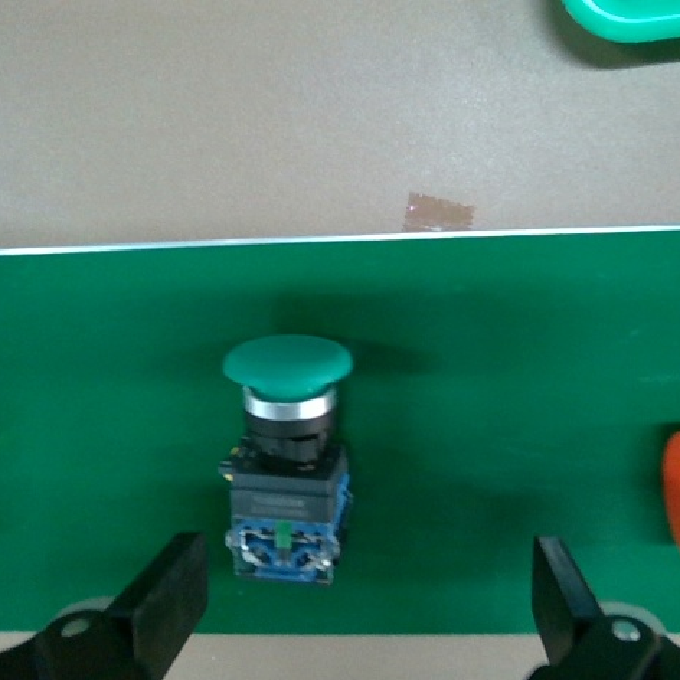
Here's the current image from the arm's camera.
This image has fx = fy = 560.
(1) I'm aiming for the green tray at 517,389: left or right from here?
Solution: right
(2) Would you say the green-capped button at 287,368 is less than 0.086 m from the gripper's fingertips?
Solution: yep
(3) How far is it, along the gripper's heading, from the fingertips to the green tray at 517,389 in m?
Solution: 0.030 m
(4) From the end effector's own viewpoint, up or down to point at the green tray at 517,389?
Solution: up
